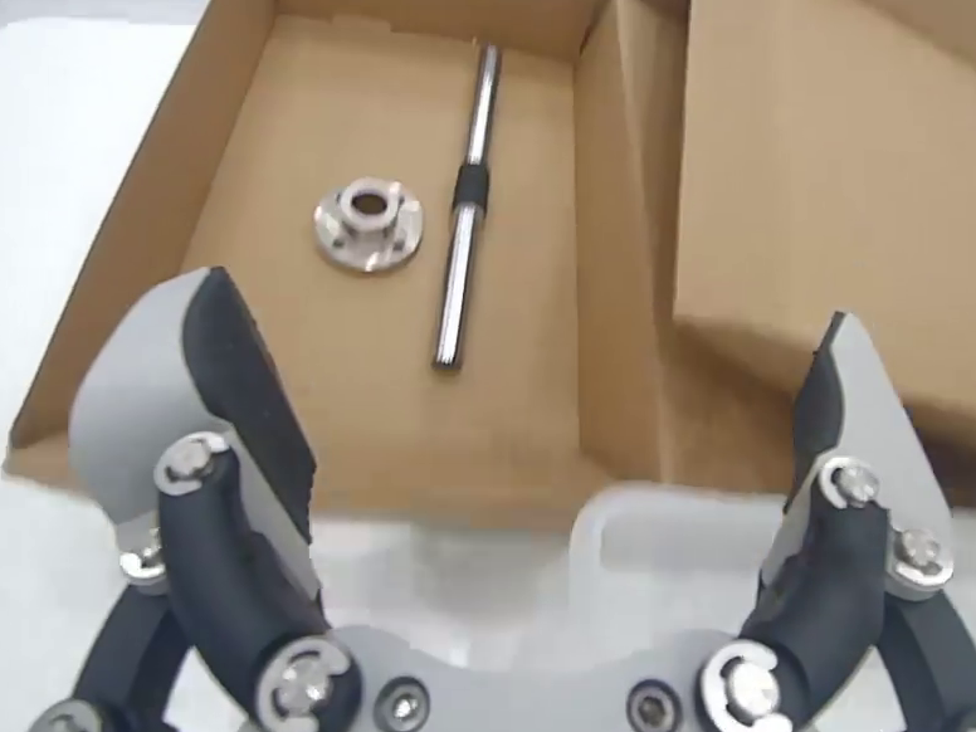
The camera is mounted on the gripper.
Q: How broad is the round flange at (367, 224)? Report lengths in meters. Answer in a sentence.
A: The width across the round flange at (367, 224) works out to 0.057 meters.
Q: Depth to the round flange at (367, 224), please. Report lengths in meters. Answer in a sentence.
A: Looking through the camera, the round flange at (367, 224) is about 0.307 meters away.
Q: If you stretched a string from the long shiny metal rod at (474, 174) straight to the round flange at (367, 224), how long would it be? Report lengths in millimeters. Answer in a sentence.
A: The distance from the long shiny metal rod at (474, 174) to the round flange at (367, 224) is 70 millimeters.
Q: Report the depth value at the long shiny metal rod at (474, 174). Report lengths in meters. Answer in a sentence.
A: From where the picture was taken, the long shiny metal rod at (474, 174) is about 0.339 meters away.
